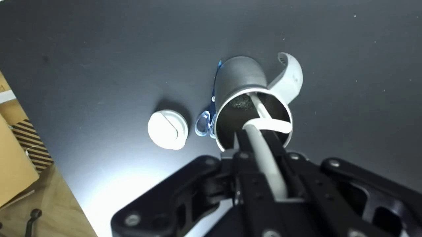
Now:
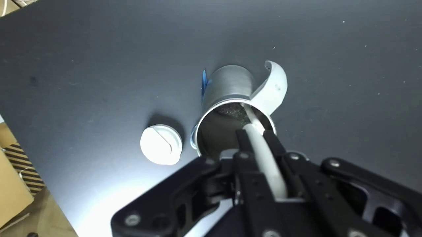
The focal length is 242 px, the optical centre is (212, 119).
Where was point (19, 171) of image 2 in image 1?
[26, 149]
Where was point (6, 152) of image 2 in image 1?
[13, 129]
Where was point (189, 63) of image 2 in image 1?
[199, 50]
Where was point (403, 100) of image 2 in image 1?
[409, 98]
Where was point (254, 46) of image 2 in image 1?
[265, 36]
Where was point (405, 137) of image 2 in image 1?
[407, 134]
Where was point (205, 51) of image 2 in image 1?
[216, 39]
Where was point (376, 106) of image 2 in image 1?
[381, 103]
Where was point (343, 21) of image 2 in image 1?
[356, 16]
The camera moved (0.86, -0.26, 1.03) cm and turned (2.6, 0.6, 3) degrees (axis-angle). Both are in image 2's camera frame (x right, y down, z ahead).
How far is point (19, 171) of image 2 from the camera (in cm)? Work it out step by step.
Match in image 1: (26, 149)
Lens distortion: small
With the camera's turn undone = (26, 149) rotated by (-2.6, -0.6, -3) degrees = (23, 170)
Parallax in x = 23 − 19 = 4 px, too small to triangulate
Depth ≈ 128.6 cm
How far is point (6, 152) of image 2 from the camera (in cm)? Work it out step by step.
Match in image 1: (13, 129)
Lens distortion: small
With the camera's turn undone = (13, 129) rotated by (-2.6, -0.6, -3) degrees = (9, 151)
Parallax in x = 9 − 6 = 3 px, too small to triangulate
Depth ≈ 126.3 cm
